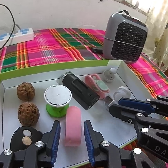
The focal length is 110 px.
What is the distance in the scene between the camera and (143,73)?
27.9 centimetres

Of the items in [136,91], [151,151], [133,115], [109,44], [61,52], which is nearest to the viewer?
[151,151]

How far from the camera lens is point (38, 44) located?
0.917 feet

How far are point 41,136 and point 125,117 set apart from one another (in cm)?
10.3

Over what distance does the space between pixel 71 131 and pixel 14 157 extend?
0.061m

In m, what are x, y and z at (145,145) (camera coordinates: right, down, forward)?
(0.056, 0.051, 0.070)

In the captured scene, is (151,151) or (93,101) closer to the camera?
(151,151)

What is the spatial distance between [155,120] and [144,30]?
0.751 ft

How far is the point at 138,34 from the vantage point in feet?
0.717

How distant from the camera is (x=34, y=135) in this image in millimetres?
99

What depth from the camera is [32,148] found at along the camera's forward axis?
0.063 m

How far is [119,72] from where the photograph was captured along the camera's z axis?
0.759 feet

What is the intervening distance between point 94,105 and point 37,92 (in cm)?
9.3

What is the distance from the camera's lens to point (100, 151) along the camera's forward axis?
69 millimetres

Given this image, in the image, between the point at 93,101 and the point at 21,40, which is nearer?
the point at 93,101

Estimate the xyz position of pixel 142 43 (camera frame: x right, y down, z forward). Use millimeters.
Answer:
(157, -111, 237)

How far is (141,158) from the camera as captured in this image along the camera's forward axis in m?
0.054

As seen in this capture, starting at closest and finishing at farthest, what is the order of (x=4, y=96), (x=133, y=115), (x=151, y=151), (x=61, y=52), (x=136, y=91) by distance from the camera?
(x=151, y=151)
(x=133, y=115)
(x=4, y=96)
(x=136, y=91)
(x=61, y=52)

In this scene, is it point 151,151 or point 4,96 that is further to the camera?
point 4,96

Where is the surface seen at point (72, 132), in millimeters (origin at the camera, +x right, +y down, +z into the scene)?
(-11, 48, 98)

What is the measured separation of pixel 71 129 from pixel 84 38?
0.347m

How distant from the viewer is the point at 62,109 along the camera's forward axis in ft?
0.452

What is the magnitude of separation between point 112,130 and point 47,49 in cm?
24.9
